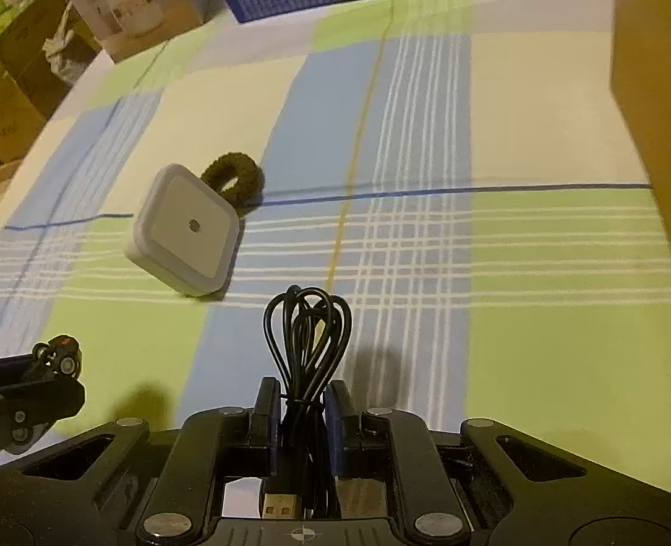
Of pixel column 125, row 472 and pixel column 517, row 300, the one farther from the camera is pixel column 517, row 300.
Along the camera's viewing axis, pixel column 298, row 275 is 26 centimetres out.
Judging by eye, pixel column 579, row 274 is 21 centimetres from the camera.
Of pixel column 153, row 102 and pixel column 33, row 297, the one in front from the camera's view is pixel column 33, row 297.
Measured from the camera, pixel column 135, row 90 is 45 centimetres away.
The estimated distance from pixel column 517, row 300 to pixel column 135, row 90 is 44 centimetres.
